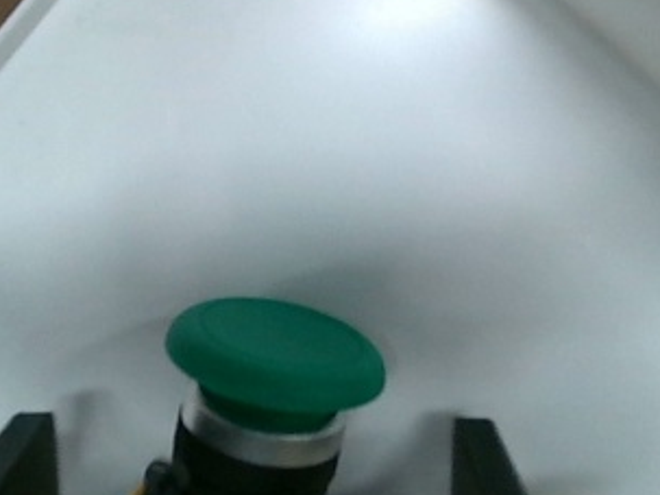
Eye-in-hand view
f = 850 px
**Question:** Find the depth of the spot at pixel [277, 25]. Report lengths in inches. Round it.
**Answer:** 6

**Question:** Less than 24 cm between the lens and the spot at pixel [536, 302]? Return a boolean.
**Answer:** true

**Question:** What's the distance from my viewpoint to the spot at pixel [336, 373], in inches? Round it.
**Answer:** 6

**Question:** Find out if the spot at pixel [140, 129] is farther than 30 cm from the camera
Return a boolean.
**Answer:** false

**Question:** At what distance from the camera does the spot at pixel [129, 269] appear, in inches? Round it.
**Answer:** 7

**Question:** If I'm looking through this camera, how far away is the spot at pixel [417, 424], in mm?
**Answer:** 174

